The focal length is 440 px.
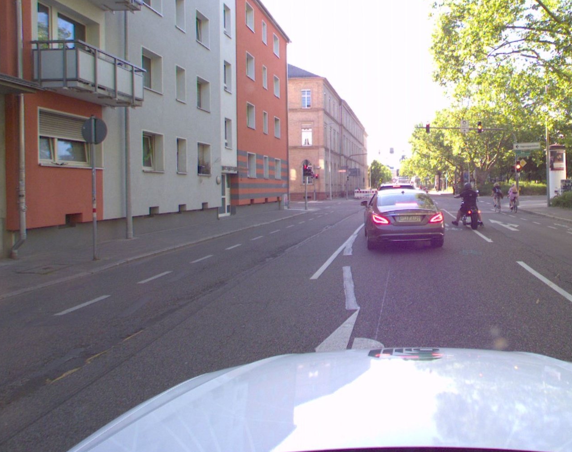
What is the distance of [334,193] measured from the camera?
54.9 metres

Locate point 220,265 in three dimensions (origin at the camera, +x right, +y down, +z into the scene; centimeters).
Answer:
(-121, 77, 969)

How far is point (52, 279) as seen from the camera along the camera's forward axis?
9.61 meters

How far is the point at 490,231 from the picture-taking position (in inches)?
509

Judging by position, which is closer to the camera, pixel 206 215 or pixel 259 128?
pixel 206 215

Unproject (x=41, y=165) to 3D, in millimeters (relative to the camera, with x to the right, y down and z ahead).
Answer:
(-5440, -1475, 11910)

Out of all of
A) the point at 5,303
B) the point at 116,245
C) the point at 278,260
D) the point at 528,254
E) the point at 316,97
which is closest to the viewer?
the point at 5,303

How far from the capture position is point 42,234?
1240 centimetres

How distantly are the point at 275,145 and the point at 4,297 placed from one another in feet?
73.6

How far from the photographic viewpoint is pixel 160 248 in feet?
42.6

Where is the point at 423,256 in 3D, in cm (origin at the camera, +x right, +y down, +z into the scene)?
(291, 66, 886)

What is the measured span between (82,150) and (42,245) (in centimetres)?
301

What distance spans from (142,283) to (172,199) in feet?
31.1

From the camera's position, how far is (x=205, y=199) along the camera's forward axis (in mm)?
20039

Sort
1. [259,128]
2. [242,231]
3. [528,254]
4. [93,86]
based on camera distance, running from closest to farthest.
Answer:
[528,254], [93,86], [242,231], [259,128]

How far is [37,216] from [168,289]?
5.72 m

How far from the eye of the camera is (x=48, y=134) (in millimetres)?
12501

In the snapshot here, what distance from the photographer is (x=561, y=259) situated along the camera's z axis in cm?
765

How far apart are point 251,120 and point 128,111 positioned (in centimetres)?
1164

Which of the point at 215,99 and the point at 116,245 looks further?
the point at 215,99

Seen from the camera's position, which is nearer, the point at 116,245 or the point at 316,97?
the point at 116,245

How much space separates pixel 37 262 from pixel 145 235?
485cm

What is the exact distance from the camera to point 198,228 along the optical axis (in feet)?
58.6
